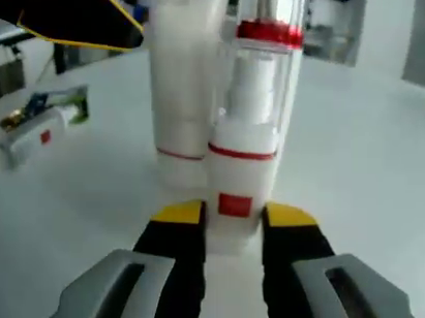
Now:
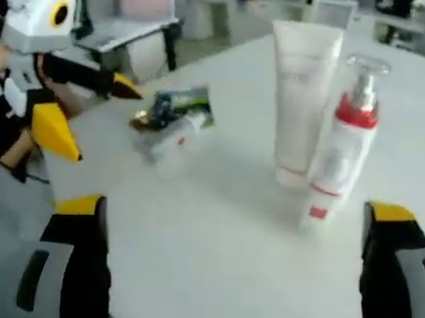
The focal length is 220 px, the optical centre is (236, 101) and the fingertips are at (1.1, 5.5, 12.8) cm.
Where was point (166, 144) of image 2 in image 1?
[28, 138]
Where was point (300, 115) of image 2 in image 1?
[182, 47]
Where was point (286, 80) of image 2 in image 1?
[163, 4]
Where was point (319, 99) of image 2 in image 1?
[208, 25]
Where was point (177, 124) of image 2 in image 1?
[43, 115]
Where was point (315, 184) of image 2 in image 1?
[217, 143]
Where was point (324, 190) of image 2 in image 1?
[233, 152]
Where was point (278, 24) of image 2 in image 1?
out of view
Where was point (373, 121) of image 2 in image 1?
[294, 34]
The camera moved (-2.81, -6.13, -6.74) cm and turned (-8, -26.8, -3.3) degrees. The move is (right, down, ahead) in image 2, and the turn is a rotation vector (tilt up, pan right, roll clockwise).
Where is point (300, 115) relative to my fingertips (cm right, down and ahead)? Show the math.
Same point in image 1: (182, 47)
Lens distortion: small
With the camera's turn undone = (182, 47) rotated by (8, 26.8, 3.3) degrees = (291, 12)
Parallax in y = 12 − 115 = -103 px
Pixels from centre = 12 − 101 = -89 px
Depth = (focal length × move down − pixels from centre × move ahead) / parallax = (220 × (-6.13) − (-89) × (-6.74)) / (-103) = (-1348.6 − 599.86) / (-103) = -1948.46 / (-103) = 18.9 cm
Right of the camera = (x − centre x) × depth / focal length = (300 − 236) × 18.9 / 220 = 5.5 cm
Down from the camera = (y − centre y) × depth / focal length = (115 − 101) × 18.9 / 220 = 1.2 cm
Offset = (right, down, depth) − fingertips = (5.5, 1.2, 18.9) − (1.1, 5.5, 12.8) = (4.4, -4.3, 6.1) cm
Would closing now pinch that exact spot? no
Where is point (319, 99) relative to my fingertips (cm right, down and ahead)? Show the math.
Same point in image 1: (208, 25)
Lens distortion: small
With the camera's turn undone = (208, 25) rotated by (8, 26.8, 3.3) degrees = (322, -16)
Parallax in y = -16 − 99 = -115 px
Pixels from centre = -16 − 101 = -117 px
Depth = (focal length × move down − pixels from centre × move ahead) / parallax = (220 × (-6.13) − (-117) × (-6.74)) / (-115) = (-1348.6 − 788.58) / (-115) = -2137.18 / (-115) = 18.6 cm
Right of the camera ≈ 7.3 cm
Down from the camera ≈ -0.1 cm
Offset = (right, down, depth) − fingertips = (7.3, -0.1, 18.6) − (1.1, 5.5, 12.8) = (6.2, -5.6, 5.8) cm
Would closing now pinch that exact spot? no
